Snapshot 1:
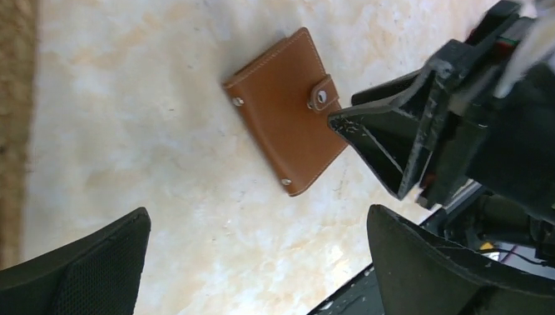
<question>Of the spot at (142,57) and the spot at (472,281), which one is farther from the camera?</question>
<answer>The spot at (142,57).</answer>
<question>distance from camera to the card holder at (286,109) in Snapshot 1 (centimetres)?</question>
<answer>Approximately 27.0 centimetres.</answer>
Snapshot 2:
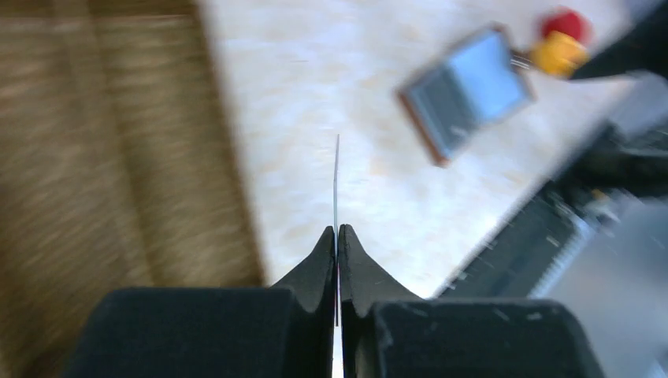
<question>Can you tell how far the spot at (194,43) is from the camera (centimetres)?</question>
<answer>Approximately 29.3 centimetres.</answer>
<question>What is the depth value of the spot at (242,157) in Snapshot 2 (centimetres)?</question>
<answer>Approximately 31.5 centimetres.</answer>
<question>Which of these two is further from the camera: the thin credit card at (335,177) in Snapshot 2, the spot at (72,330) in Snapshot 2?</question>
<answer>The thin credit card at (335,177) in Snapshot 2.</answer>
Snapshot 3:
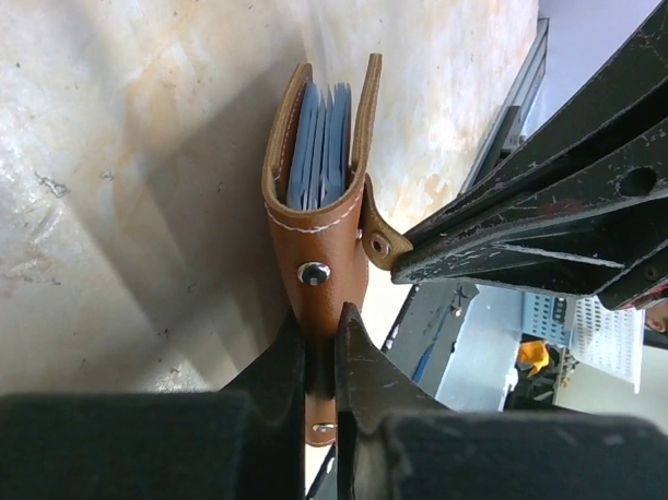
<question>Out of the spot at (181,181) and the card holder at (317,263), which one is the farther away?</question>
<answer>The spot at (181,181).</answer>
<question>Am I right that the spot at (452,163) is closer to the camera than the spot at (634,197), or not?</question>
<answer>No.</answer>
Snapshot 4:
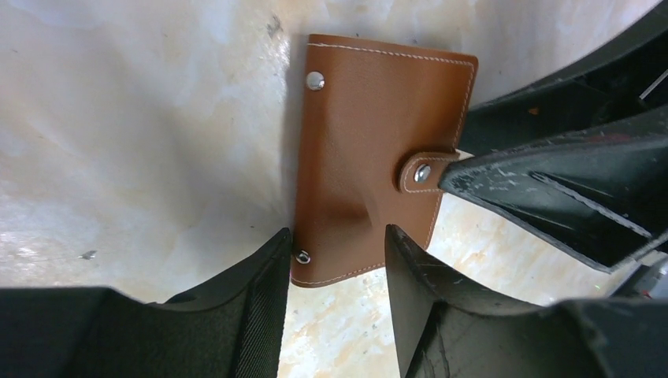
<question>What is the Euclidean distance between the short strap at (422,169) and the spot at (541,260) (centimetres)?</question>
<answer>Approximately 21.9 centimetres.</answer>
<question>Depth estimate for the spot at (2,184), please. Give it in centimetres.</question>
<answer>Approximately 9.6 centimetres.</answer>
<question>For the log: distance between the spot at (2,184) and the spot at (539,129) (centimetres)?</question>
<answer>Approximately 20.6 centimetres.</answer>
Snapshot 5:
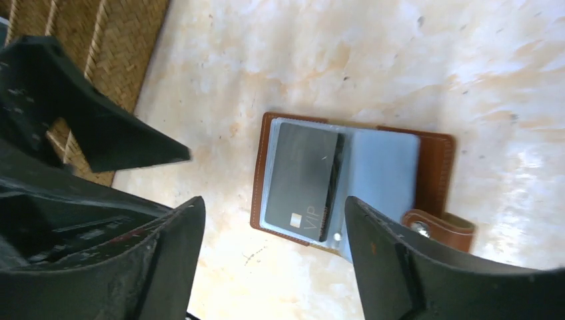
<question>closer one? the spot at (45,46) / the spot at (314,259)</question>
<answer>The spot at (45,46).</answer>
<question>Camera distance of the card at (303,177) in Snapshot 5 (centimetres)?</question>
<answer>Approximately 22.5 centimetres.</answer>
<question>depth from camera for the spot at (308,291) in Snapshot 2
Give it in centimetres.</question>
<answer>Approximately 8.0 centimetres.</answer>
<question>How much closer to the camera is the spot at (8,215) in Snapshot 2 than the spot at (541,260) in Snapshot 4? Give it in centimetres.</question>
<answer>5.9 centimetres.</answer>
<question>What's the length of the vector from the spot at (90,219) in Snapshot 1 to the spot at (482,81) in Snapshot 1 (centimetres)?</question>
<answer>Approximately 21.6 centimetres.</answer>
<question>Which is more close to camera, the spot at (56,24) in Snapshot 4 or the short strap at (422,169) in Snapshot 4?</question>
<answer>The spot at (56,24) in Snapshot 4.</answer>
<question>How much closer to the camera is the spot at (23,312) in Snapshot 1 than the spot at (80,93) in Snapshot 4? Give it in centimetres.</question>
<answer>3.2 centimetres.</answer>
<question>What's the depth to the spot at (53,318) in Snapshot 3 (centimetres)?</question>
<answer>Approximately 9.4 centimetres.</answer>
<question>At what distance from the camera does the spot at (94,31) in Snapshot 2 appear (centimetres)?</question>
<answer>Approximately 26.1 centimetres.</answer>
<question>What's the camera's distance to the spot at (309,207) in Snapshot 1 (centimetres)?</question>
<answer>Approximately 31.1 centimetres.</answer>
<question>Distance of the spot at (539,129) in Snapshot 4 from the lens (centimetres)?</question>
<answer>Approximately 16.4 centimetres.</answer>
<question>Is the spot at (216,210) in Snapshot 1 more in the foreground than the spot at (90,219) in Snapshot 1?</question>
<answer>No.</answer>
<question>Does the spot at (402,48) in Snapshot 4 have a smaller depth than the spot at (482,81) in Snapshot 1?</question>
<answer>Yes.</answer>
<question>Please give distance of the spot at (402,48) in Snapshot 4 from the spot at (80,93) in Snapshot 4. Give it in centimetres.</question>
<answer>Approximately 10.7 centimetres.</answer>
